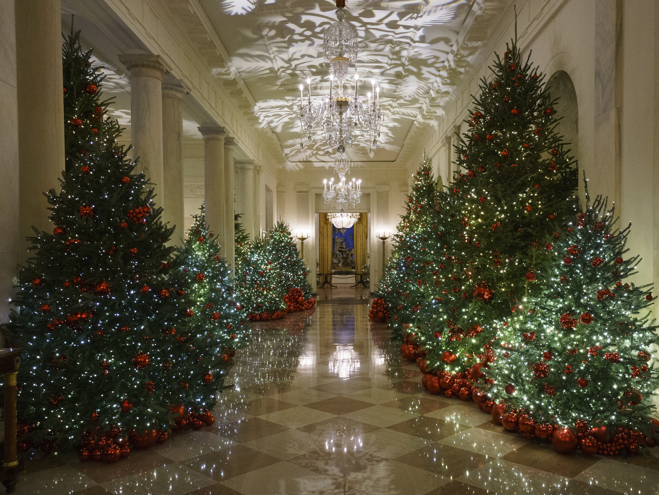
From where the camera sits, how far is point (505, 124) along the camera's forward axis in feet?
18.0

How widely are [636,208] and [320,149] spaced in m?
14.0

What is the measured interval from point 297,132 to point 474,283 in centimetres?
1107

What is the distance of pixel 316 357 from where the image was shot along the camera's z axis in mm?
7626

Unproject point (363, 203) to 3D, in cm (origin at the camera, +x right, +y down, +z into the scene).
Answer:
(146, -189, 2104)

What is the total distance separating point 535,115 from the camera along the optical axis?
5.97 metres

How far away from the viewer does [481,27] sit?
7.74 m

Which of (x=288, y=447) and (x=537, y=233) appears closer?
(x=288, y=447)

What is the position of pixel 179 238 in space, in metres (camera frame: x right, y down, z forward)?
(-2.53, -0.15, 8.26)

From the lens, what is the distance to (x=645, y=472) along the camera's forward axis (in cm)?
350

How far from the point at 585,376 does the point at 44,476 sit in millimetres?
4105

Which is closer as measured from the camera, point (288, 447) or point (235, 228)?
point (288, 447)

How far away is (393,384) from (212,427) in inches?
94.8

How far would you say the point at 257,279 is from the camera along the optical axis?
1191 cm

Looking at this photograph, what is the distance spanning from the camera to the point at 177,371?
431cm

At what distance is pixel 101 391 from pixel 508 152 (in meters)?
4.55

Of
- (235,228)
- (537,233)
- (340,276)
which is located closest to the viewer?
(537,233)

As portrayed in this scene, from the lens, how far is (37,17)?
4179 millimetres

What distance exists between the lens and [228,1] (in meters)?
7.17

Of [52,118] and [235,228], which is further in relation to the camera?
[235,228]

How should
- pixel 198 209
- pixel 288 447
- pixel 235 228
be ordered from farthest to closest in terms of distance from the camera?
1. pixel 198 209
2. pixel 235 228
3. pixel 288 447

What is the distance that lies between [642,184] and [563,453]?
93.7 inches

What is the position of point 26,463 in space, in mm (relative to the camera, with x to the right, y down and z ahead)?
(-2285, 1630, 3709)
